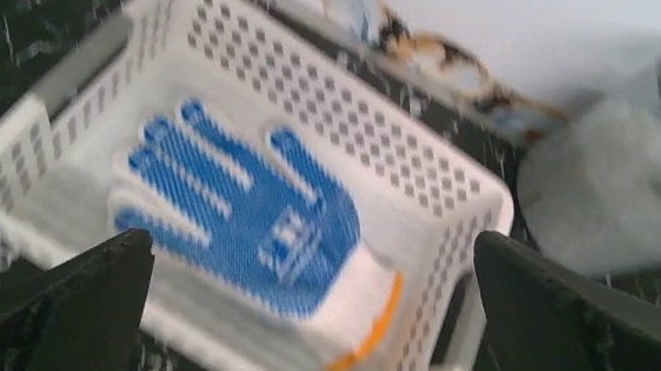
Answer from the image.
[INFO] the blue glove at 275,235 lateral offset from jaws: left 2.8 cm
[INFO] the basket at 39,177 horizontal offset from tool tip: left 17.1 cm
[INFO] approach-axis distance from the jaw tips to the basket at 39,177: 13.0 cm
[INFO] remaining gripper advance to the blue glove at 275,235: 13.2 cm
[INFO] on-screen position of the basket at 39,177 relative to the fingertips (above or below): above
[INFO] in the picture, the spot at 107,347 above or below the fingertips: below
